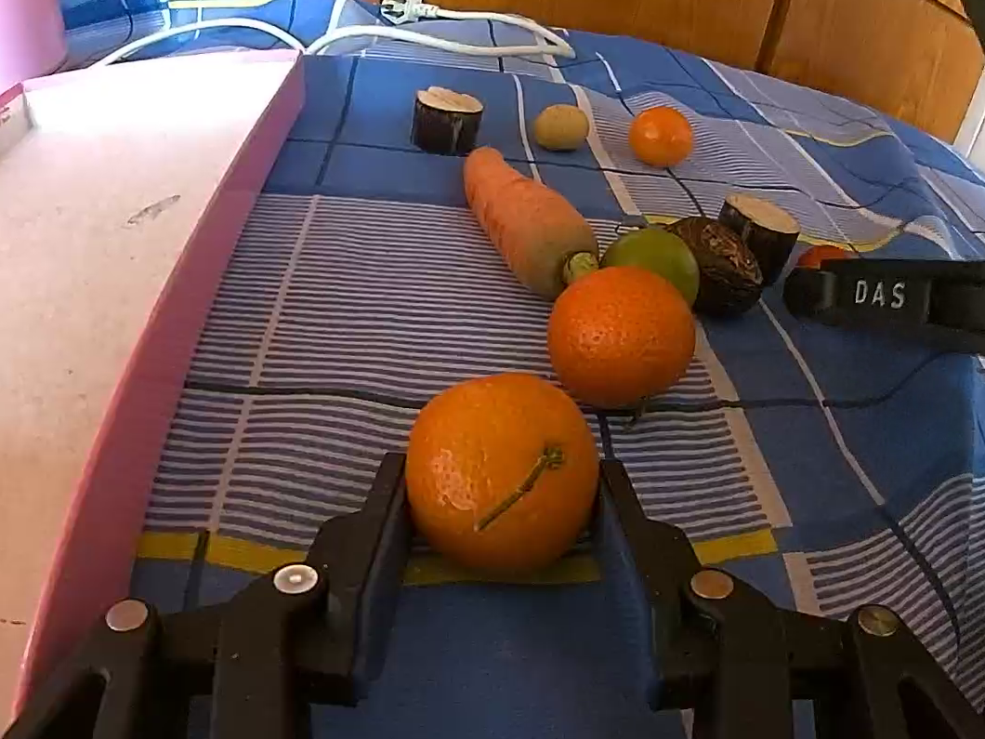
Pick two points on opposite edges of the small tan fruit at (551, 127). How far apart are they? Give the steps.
True span ≈ 3.0 cm
Edge pixels: (531, 127), (589, 127)
Apparent span = 589 − 531 = 58 px
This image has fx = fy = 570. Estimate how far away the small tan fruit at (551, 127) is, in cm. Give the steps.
Depth = focal length × true span / apparent span = 570 × 3.0 / 58 = 29.5 cm
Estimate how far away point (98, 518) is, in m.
0.08
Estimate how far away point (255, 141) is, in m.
0.18
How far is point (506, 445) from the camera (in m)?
0.10
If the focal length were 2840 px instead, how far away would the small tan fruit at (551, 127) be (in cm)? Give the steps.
Depth = focal length × true span / apparent span = 2840 × 3.0 / 58 = 146.9 cm
